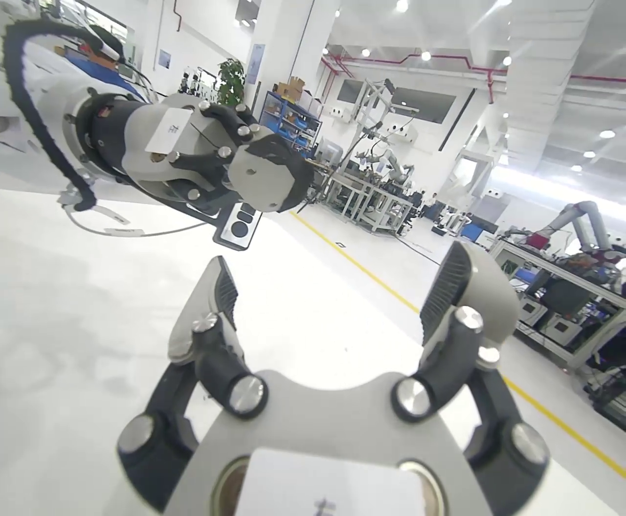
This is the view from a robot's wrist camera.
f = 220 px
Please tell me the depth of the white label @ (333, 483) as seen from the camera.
Maybe 44 millimetres.
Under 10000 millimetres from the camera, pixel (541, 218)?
yep
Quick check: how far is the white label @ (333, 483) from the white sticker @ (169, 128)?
Roughly 198 millimetres.
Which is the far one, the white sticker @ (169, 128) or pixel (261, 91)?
Pixel (261, 91) is more distant.
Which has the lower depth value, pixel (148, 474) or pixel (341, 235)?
Pixel (148, 474) is nearer the lens.
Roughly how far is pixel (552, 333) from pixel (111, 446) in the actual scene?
Somewhere around 3504 millimetres.
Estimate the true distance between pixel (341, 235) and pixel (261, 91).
I get 3600 millimetres.
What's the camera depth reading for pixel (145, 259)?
Roughly 365 millimetres.
